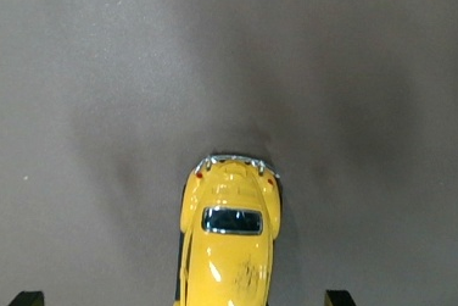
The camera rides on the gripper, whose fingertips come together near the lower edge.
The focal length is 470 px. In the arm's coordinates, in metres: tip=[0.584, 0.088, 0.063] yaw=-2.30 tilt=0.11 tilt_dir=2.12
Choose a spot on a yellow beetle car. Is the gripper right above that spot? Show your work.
Yellow beetle car: at (232, 204)
Where the gripper would land: (193, 255)
Offset right in the image ≈ 0.017 m
Offset up in the image ≈ 0.019 m
Image right, in the arm's axes = (cos(yaw), sin(yaw)) = (cos(-2.30), sin(-2.30)) = (-0.666, -0.746)
Image up, in the arm's axes = (-sin(yaw), cos(yaw)) = (0.746, -0.666)
Move = offset right · image right + offset up · image up = 0.017 · (-0.666, -0.746) + 0.019 · (0.746, -0.666) = (0.003, -0.025) m
Target = tip + move = (0.584, 0.088) + (0.003, -0.025) = (0.587, 0.063) m
Length of the move = √(0.003² + (-0.025)²) = 0.025 m
Lined up (within 0.02 m)? 0.025 ≥ 0.02, so no
